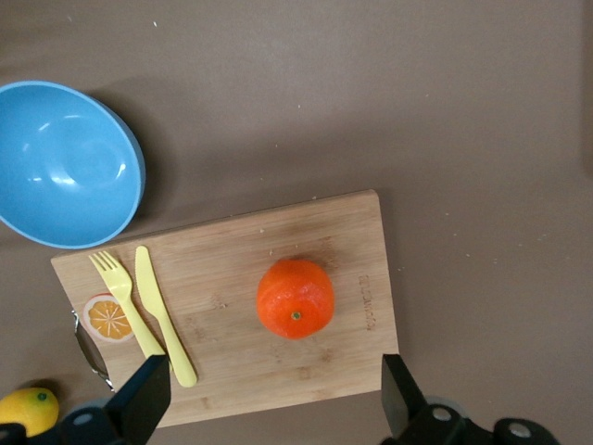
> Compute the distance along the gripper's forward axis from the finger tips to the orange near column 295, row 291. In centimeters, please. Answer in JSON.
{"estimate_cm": 14.6}
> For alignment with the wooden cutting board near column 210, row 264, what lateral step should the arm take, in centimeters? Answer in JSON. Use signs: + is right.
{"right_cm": -7.8}
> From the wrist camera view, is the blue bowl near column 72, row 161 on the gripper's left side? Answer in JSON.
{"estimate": true}
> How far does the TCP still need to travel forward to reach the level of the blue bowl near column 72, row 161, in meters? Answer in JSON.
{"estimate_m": 0.167}
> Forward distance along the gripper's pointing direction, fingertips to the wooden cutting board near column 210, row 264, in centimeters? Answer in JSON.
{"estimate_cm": 19.5}
